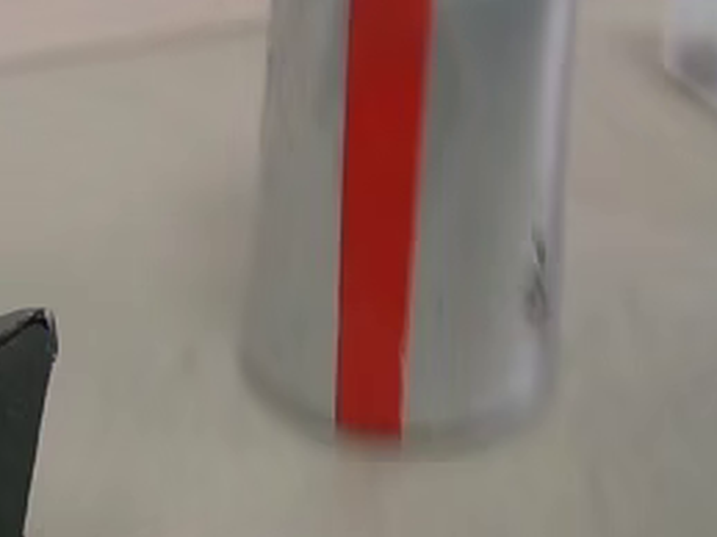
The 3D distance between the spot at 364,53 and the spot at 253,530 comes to 0.06 m.
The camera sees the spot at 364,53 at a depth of 0.14 m.
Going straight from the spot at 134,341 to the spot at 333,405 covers 0.04 m.
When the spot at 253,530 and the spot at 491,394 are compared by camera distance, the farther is the spot at 491,394.
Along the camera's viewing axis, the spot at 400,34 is 0.14 m out.
